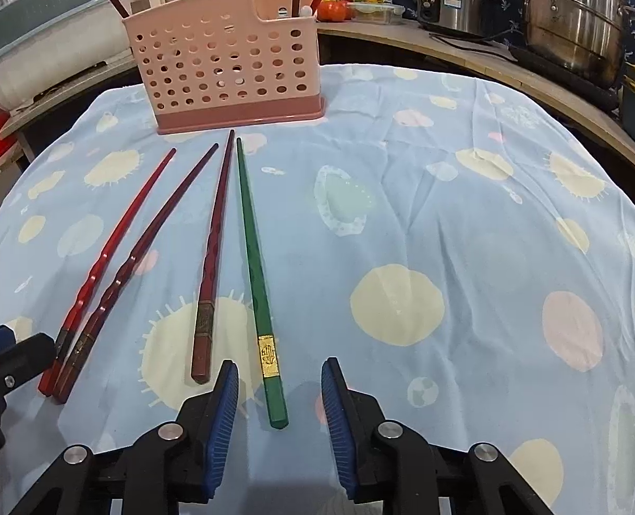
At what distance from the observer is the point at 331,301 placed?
154mm

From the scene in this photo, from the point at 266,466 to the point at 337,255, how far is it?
4.37 inches

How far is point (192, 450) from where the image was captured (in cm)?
6.5

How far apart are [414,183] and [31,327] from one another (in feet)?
0.90

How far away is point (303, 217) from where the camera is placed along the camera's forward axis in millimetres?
196

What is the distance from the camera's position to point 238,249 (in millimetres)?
180

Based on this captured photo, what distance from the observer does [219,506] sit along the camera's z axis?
0.290 feet

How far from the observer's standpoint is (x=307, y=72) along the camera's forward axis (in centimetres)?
27.1

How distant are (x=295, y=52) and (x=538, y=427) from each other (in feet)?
1.05

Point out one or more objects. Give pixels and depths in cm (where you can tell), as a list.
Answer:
- red chopstick (108, 250): 18.3 cm
- gold band (268, 356)
- pink perforated holder (226, 71): 26.3 cm

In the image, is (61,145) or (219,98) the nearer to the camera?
(219,98)

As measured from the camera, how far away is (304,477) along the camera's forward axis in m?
0.10

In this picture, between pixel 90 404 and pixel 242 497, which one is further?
pixel 90 404

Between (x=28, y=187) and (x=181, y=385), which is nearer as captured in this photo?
(x=181, y=385)

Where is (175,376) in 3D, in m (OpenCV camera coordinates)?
(-0.062, 0.052, 0.126)

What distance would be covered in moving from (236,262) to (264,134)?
0.16 meters

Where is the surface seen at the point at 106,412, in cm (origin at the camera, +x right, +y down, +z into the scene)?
(-9.5, 6.9, 11.1)

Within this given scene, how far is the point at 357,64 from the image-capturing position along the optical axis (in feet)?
1.33
